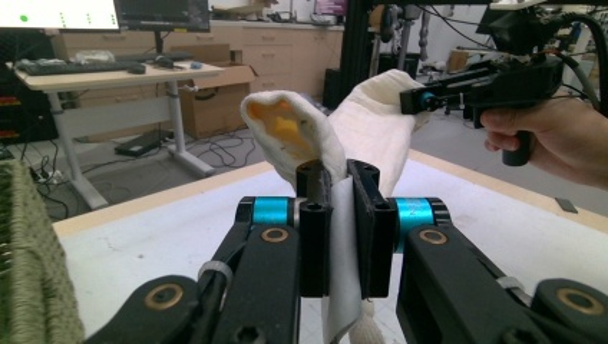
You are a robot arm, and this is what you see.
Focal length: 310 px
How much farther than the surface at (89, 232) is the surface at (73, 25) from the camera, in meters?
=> 1.003 m
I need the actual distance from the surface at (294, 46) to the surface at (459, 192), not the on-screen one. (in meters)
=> 2.994 m
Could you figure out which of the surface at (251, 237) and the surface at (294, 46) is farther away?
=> the surface at (294, 46)
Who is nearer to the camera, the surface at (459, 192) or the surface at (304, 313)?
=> the surface at (304, 313)
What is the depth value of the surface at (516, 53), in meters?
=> 0.284 m
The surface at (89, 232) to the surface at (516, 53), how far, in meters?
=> 0.512 m
